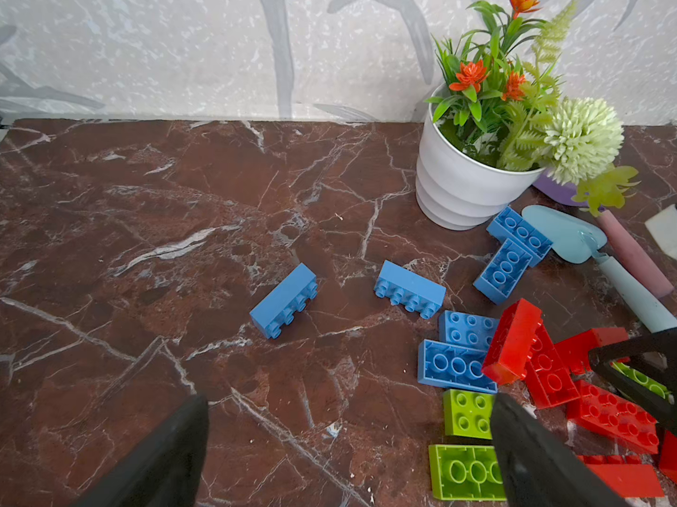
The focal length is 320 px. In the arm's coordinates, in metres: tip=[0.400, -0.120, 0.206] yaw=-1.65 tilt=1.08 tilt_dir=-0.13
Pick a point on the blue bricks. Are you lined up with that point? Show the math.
Blue bricks: at (285, 301)
Going straight down, the gripper lands at: (322, 452)
Error right in the picture ~ -0.037 m
Error up in the picture ~ 0.103 m
Picture right, in the arm's axes = (cos(yaw), sin(yaw)) = (cos(-1.65), sin(-1.65)) = (-0.079, -0.997)
Picture up, in the arm's axes = (-sin(yaw), cos(yaw)) = (0.997, -0.079)
Move = error right * picture right + error up * picture up = -0.037 * (-0.079, -0.997) + 0.103 * (0.997, -0.079) = (0.106, 0.029) m
Goal = tip + move = (0.400, -0.120) + (0.106, 0.029) = (0.506, -0.091) m
Length of the move = sqrt(0.106**2 + 0.029**2) = 0.110 m
Lined up (within 0.02 m)? 0.110 >= 0.02, so no
